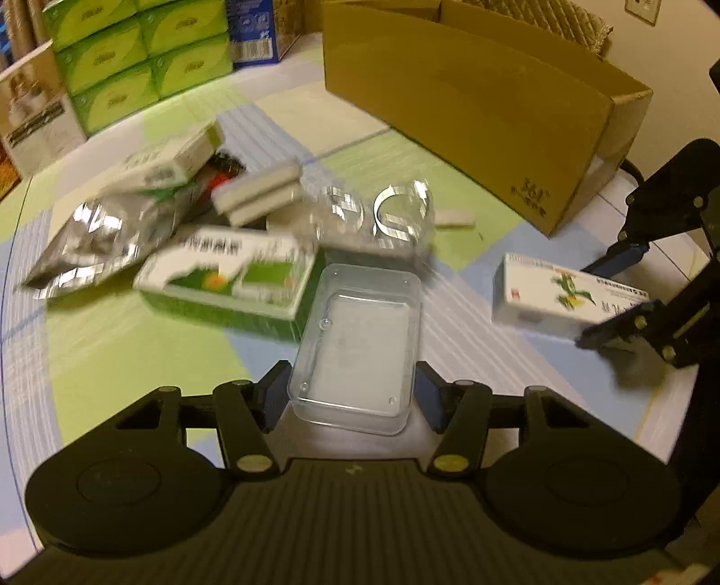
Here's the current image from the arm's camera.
Between the checked tablecloth at pixel x=104, y=341 and point x=355, y=454, the lens is nearest to point x=355, y=454.
In the depth comparison of point x=529, y=397 and point x=67, y=263, the closer one is point x=529, y=397.
Of point x=201, y=407 and point x=154, y=438, the one with the larger depth is point x=201, y=407.
The distance of point x=197, y=76 from the checked tablecloth at pixel x=104, y=341 is about 0.418 m.
Point x=197, y=76 is at a depth of 0.392 m.
The camera is separated from point x=444, y=344 by 0.182 m.
